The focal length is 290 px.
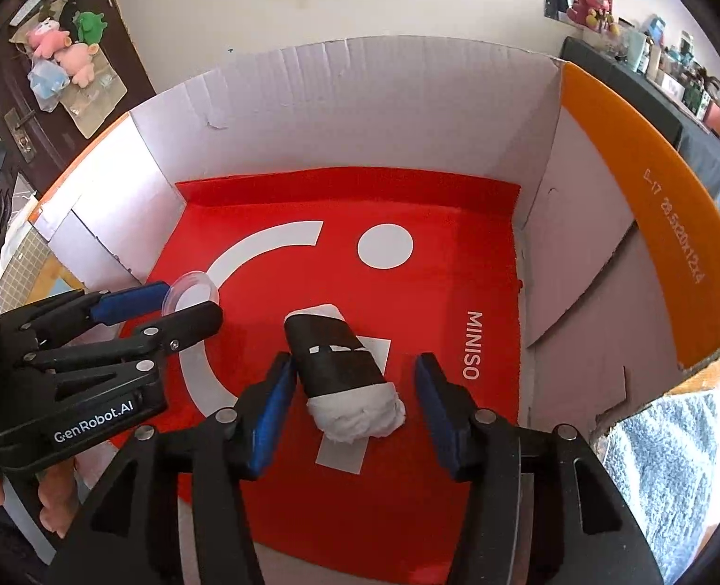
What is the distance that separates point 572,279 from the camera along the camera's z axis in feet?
0.305

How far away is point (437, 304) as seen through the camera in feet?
0.470

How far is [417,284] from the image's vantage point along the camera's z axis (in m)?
0.151

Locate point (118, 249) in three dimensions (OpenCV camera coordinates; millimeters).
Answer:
(-178, -31, 157)

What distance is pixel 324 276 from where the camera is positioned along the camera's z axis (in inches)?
6.40

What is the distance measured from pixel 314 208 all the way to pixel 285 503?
0.174 meters

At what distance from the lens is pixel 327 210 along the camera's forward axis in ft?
0.611

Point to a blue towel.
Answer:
(661, 479)

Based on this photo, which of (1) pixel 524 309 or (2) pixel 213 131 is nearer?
(1) pixel 524 309

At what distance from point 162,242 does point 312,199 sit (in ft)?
0.443

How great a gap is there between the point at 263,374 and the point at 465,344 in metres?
0.100

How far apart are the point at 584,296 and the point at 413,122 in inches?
4.53

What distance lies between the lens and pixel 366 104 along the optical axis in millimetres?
128

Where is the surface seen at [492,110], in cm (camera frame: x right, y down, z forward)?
(6.5, -8.8, 10.9)

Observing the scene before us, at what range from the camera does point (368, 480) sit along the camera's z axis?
0.104 metres

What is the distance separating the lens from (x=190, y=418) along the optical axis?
125 mm

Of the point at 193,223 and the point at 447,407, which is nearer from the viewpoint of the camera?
the point at 447,407

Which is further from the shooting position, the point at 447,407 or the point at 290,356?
the point at 290,356
